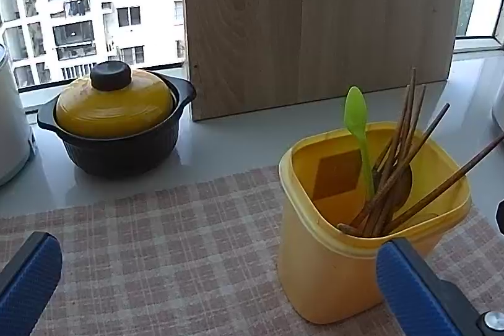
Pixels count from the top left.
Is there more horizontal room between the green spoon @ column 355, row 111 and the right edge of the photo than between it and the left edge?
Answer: no
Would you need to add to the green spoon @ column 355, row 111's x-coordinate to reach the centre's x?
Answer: no
